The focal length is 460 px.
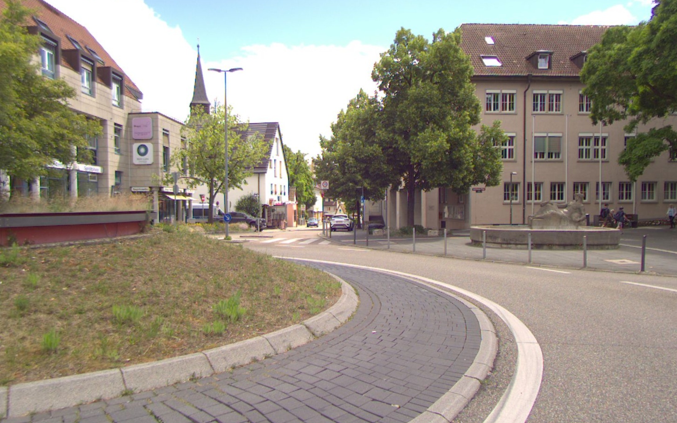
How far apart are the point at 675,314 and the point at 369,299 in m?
4.73

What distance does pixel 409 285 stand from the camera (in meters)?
9.43

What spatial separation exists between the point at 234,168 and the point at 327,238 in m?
15.1

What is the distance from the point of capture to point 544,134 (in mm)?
37523

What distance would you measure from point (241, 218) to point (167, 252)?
34834 millimetres

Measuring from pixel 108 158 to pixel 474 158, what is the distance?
81.8 ft

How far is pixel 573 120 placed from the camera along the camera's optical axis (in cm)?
3776

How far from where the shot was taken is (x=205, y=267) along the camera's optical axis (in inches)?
261

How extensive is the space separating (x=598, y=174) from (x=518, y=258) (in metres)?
27.4

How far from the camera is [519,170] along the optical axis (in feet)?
122

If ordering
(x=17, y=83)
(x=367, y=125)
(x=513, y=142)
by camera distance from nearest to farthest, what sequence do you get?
(x=17, y=83)
(x=367, y=125)
(x=513, y=142)

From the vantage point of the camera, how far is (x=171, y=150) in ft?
107

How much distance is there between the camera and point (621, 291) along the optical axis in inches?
376

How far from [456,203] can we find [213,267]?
35.0m

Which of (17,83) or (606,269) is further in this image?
(606,269)

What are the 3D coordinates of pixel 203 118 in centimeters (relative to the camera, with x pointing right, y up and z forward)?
(-1054, 692, 3520)

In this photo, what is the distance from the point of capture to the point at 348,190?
48571 millimetres

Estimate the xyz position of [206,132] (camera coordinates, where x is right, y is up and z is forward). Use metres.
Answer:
(-9.53, 5.47, 32.55)

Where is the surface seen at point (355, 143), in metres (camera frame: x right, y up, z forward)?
(0.97, 3.78, 26.41)

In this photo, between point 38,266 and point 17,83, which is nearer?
point 38,266

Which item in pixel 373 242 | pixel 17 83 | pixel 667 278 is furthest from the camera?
pixel 373 242

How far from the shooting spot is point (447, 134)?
1008 inches

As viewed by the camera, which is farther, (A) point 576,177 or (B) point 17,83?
(A) point 576,177
